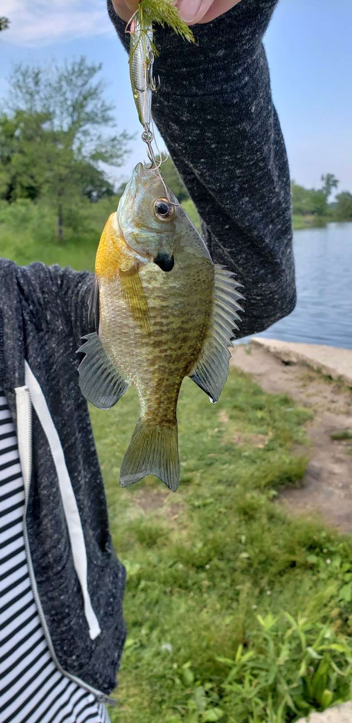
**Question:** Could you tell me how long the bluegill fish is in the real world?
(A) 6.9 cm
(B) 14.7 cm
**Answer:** (B)

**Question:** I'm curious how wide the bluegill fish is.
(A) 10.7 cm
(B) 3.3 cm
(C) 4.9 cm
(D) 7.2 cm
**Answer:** (D)

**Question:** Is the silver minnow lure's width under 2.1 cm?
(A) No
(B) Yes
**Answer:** (B)

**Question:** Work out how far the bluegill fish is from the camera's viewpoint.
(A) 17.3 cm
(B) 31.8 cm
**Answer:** (B)

